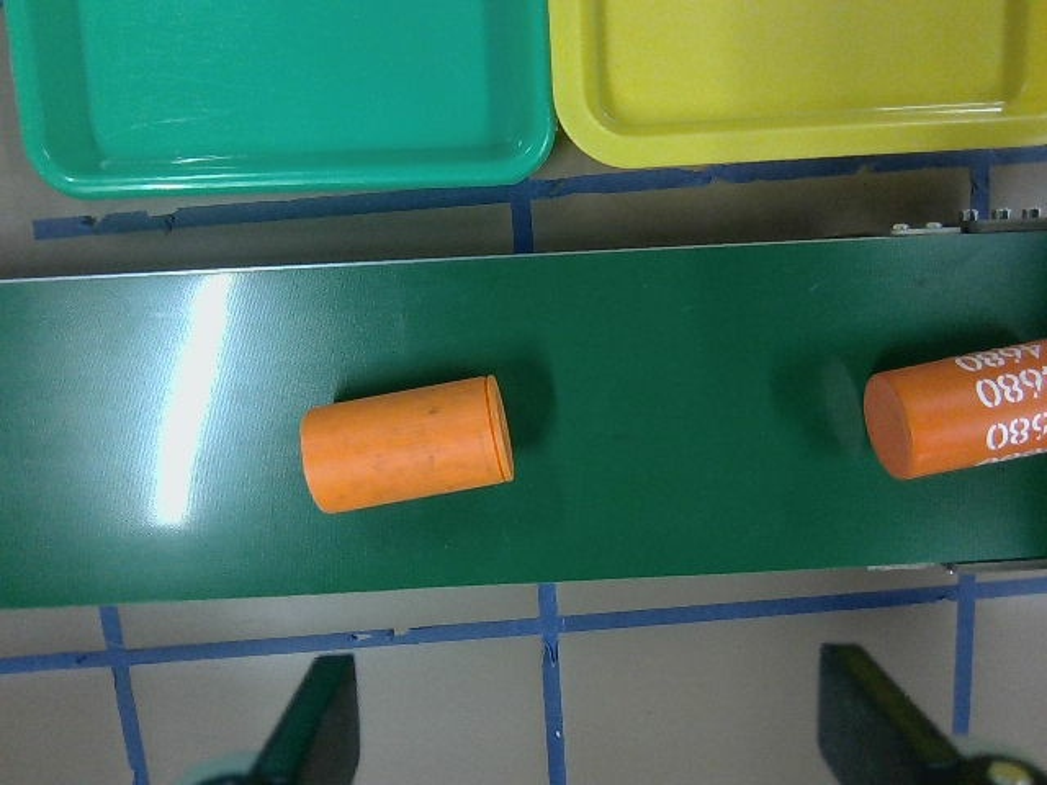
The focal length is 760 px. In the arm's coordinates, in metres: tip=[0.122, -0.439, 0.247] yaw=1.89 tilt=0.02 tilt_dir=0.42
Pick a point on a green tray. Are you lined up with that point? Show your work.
Green tray: at (202, 97)
Where the gripper would land: (554, 475)
Gap right in the picture ~ -0.169 m
Gap up in the picture ~ 0.182 m
Picture right, in the arm's axes = (cos(yaw), sin(yaw)) = (cos(1.89), sin(1.89)) = (-0.314, 0.949)
Picture up, in the arm's axes = (-sin(yaw), cos(yaw)) = (-0.949, -0.314)
Move = gap right * picture right + gap up * picture up = -0.169 * (-0.314, 0.949) + 0.182 * (-0.949, -0.314) = (-0.120, -0.218) m
Goal = tip + move = (0.122, -0.439) + (-0.120, -0.218) = (0.002, -0.657) m
Length of the move = sqrt((-0.120)**2 + (-0.218)**2) = 0.249 m
Lined up (within 0.02 m)? 0.249 >= 0.02, so no
